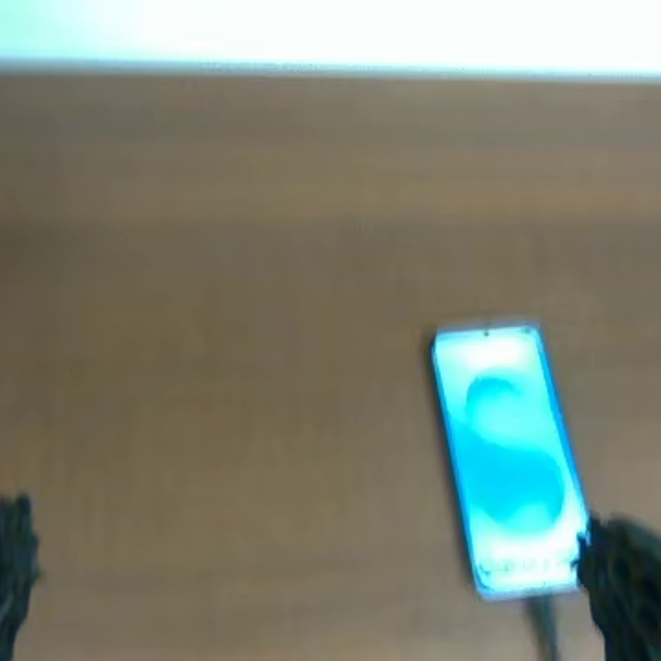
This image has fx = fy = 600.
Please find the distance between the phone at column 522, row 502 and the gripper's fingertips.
Approx. 294 mm

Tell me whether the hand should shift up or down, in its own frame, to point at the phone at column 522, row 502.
Down

